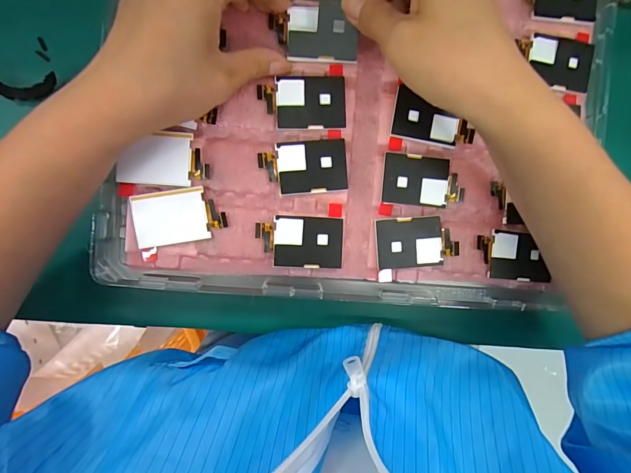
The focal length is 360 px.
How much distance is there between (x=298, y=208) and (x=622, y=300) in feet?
0.646

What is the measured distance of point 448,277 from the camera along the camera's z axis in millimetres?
260

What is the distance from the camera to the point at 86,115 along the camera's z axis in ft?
0.599

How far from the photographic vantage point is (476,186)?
0.837 ft

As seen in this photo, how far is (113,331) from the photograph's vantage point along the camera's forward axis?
0.772 meters

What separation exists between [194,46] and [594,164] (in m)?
0.210

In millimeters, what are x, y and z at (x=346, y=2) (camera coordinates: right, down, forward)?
(19, -139, 216)

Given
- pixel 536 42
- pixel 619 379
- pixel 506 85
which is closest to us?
pixel 506 85

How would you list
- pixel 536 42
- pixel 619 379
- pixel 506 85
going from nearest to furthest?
pixel 506 85 → pixel 619 379 → pixel 536 42

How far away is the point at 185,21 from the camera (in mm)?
177

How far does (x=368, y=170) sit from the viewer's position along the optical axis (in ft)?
0.836

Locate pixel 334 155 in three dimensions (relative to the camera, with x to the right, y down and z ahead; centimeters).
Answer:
(1.3, -5.5, 24.5)

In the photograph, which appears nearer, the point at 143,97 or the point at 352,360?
the point at 143,97

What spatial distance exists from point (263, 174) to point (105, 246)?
11.9 cm

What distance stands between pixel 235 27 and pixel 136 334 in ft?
2.394

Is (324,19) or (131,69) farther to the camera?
(324,19)

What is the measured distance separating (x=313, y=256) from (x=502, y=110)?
0.459 ft

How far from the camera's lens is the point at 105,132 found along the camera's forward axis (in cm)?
18.6

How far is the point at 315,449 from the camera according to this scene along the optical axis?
0.562 ft

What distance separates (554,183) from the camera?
18.6cm

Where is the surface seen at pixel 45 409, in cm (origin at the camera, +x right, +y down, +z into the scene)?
(-13.8, 8.9, 19.3)

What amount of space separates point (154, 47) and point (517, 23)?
238 millimetres

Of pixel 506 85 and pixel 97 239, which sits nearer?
pixel 506 85
